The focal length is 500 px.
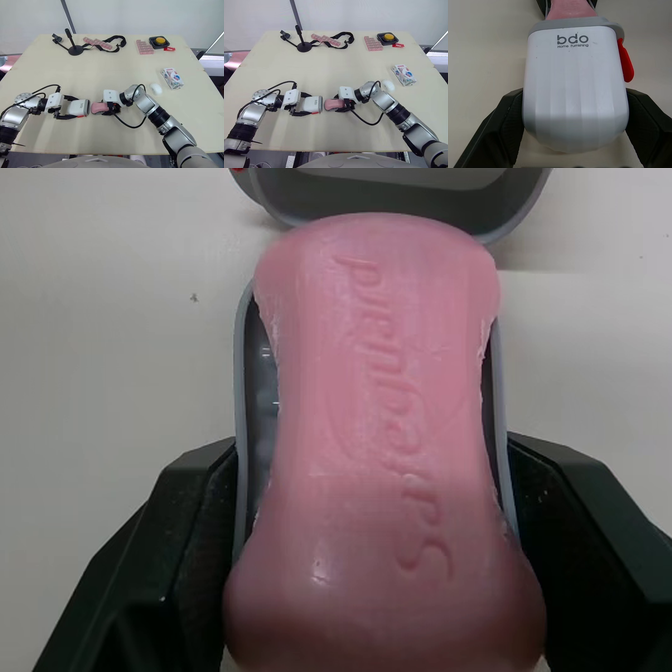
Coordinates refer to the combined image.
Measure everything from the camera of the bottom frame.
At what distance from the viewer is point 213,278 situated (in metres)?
0.12

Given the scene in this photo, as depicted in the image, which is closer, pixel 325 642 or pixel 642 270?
pixel 325 642

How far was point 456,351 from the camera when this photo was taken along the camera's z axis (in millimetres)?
81

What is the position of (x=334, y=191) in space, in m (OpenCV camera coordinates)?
(0.000, -0.053, 0.113)

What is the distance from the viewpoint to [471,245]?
9.2 centimetres

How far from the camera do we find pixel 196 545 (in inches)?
2.53

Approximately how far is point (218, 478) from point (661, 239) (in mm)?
124

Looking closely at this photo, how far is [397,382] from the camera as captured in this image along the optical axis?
0.08 meters

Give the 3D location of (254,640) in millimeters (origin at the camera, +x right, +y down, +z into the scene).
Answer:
(-11, 30, 67)

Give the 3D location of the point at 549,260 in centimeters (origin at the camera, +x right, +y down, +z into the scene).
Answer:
(5.1, -3.8, 11.8)

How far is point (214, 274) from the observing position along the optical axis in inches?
4.80

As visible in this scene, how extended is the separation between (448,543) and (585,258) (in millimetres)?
89

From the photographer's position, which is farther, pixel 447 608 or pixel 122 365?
pixel 122 365

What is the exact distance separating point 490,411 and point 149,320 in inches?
3.19

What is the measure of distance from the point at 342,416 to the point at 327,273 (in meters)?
0.03

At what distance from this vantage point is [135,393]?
0.359 ft

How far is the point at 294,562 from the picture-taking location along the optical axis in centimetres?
6.5

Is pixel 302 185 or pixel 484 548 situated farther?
pixel 302 185

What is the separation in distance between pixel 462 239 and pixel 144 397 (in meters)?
0.07

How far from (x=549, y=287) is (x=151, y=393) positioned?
9.5 cm

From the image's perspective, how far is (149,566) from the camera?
6.0 centimetres
